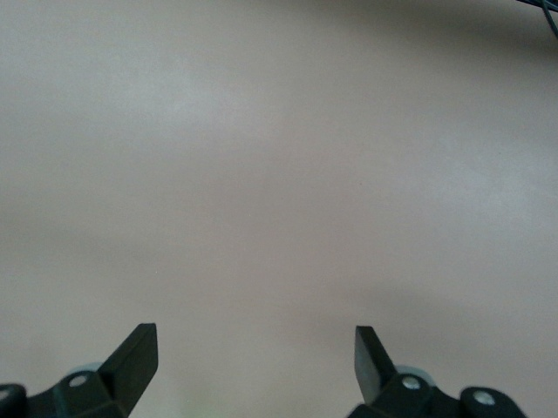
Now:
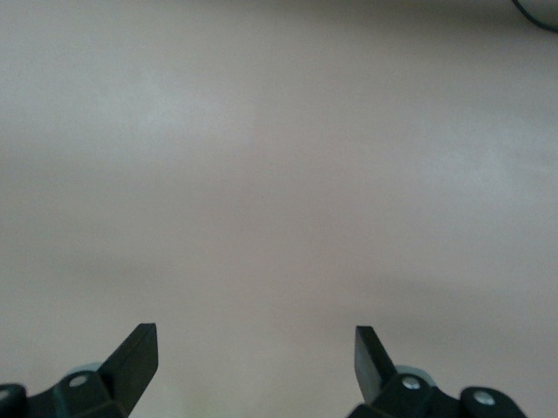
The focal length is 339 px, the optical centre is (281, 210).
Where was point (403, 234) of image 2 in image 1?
[417, 250]
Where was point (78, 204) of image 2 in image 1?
[95, 186]
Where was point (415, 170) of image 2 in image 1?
[436, 187]
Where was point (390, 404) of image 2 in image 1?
on the gripper
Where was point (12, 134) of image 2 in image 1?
[35, 109]
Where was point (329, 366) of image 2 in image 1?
[329, 373]
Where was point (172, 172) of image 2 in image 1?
[193, 164]
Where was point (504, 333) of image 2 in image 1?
[506, 357]
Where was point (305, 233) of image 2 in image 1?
[320, 239]
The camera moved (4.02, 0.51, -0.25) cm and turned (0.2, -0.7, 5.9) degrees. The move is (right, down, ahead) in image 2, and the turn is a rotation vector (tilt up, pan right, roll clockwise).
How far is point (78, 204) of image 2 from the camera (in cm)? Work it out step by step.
In image 1: (95, 186)
Lens distortion: small
Without the rotation = (95, 186) rotated by (-0.2, 0.7, -5.9) degrees = (99, 206)
Parallax in x = 99 − 78 = 21 px
Pixels from centre = 99 − 281 = -182 px
Depth = (focal length × move right − pixels from centre × move ahead) / parallax = (339 × 4.02 − (-182) × (-0.25)) / 21 = (1362.78 − 45.5) / 21 = 1317.28 / 21 = 62.7 cm
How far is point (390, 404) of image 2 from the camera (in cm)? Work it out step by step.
In image 1: it moves with the camera, so can't triangulate
Depth by eye ≈ 9.5 cm
